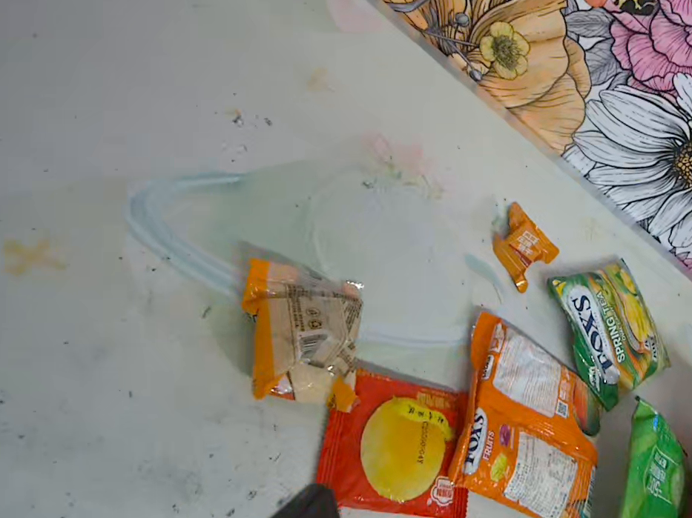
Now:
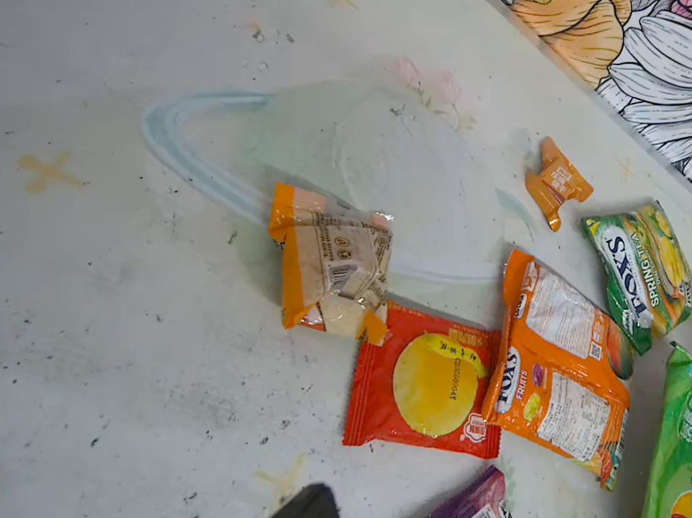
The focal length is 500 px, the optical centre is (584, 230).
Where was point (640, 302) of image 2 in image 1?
[606, 359]
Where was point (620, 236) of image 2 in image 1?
[585, 294]
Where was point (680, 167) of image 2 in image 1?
[645, 225]
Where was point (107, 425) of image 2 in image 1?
[74, 503]
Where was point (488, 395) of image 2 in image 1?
[455, 457]
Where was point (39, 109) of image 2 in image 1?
[26, 197]
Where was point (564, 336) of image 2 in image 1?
[530, 395]
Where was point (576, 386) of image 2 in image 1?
[543, 445]
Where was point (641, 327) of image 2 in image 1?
[607, 383]
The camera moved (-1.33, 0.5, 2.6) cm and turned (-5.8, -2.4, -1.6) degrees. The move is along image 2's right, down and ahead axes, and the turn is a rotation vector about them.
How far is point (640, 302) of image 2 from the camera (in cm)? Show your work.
In image 1: (606, 359)
Lens distortion: small, but non-square pixels can throw off triangulation
Estimated depth: about 48.3 cm
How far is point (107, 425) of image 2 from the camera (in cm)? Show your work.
In image 1: (74, 503)
Lens distortion: small, but non-square pixels can throw off triangulation
Estimated depth: about 22.9 cm
